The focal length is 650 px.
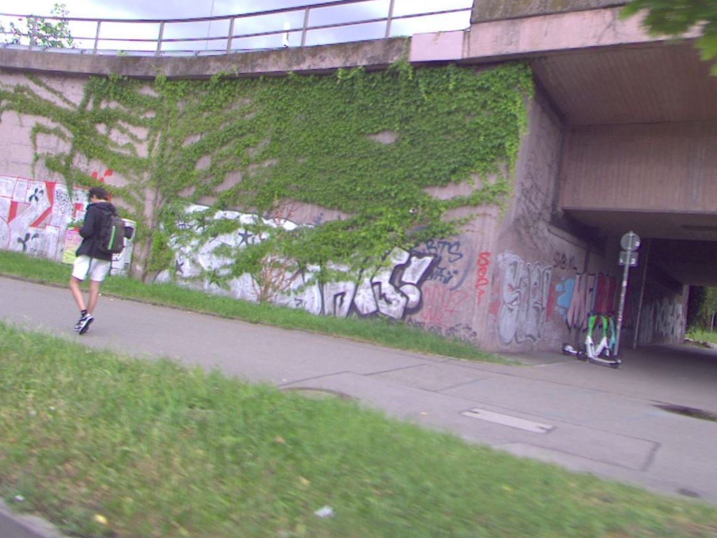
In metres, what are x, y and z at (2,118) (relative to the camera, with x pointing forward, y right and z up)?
(19.16, -9.96, 4.09)

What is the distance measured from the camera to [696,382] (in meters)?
13.2

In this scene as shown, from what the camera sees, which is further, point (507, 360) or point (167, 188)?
point (167, 188)

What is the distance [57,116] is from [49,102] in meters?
0.48

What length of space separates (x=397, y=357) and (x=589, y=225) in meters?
9.51

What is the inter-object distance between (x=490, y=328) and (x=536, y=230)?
291 cm

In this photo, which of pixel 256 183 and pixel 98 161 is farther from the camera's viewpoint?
pixel 98 161

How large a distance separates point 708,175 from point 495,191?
5.18 metres

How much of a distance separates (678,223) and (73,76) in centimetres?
1646

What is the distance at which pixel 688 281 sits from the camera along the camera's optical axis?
33.2m

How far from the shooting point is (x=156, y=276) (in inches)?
677

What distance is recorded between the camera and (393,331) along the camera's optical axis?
1292 centimetres

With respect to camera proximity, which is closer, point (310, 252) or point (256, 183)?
point (310, 252)

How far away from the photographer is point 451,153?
513 inches

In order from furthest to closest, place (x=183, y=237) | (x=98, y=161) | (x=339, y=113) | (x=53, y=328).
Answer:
(x=98, y=161) → (x=183, y=237) → (x=339, y=113) → (x=53, y=328)

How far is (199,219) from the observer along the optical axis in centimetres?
1662

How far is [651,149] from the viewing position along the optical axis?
14457mm

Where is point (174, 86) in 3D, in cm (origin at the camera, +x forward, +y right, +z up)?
(1723, -470, 455)

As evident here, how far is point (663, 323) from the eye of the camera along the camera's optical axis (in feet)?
100.0

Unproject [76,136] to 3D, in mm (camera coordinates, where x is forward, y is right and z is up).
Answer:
(18321, -7606, 3452)

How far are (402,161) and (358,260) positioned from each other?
2.26m

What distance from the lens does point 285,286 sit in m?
15.2

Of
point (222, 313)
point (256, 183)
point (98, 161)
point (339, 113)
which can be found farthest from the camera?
point (98, 161)
